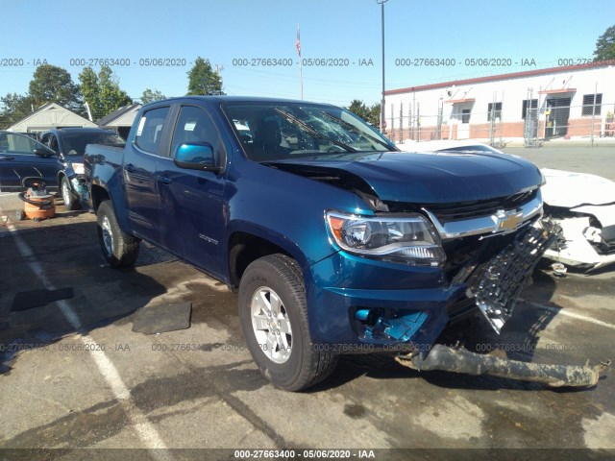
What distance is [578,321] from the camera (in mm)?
4152

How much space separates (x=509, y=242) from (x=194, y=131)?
263 cm

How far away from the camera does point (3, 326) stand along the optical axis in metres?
4.23

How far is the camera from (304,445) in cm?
258

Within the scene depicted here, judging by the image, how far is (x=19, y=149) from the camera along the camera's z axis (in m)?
10.8

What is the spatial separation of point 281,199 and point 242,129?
3.25 feet

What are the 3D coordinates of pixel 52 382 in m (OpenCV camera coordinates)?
(-1.83, 1.09, 3.28)

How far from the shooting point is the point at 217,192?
3367mm

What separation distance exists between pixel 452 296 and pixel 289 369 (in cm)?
112

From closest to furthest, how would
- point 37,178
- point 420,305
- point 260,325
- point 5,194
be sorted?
point 420,305
point 260,325
point 37,178
point 5,194

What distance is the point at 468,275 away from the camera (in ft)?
8.79

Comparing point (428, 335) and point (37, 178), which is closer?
point (428, 335)

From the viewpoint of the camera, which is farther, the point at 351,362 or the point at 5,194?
the point at 5,194

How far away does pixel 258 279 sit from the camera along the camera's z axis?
3.04 m

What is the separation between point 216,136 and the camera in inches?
141

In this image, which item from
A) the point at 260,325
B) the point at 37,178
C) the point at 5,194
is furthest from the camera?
the point at 5,194

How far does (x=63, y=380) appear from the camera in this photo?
130 inches

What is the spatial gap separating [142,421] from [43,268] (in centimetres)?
411

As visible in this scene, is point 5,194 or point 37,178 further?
point 5,194

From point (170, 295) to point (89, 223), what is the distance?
521cm

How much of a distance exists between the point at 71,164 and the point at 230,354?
7912mm

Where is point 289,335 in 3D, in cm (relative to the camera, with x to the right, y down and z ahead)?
(-12, 68, 298)

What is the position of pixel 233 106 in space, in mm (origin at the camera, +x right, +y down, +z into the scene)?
(-603, -1021, 3750)
